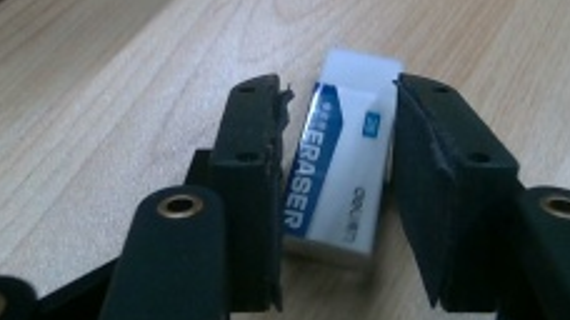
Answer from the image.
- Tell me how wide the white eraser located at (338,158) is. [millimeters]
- 15 millimeters, roughly.
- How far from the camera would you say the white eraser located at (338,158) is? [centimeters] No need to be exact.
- I'd say 9 centimeters.
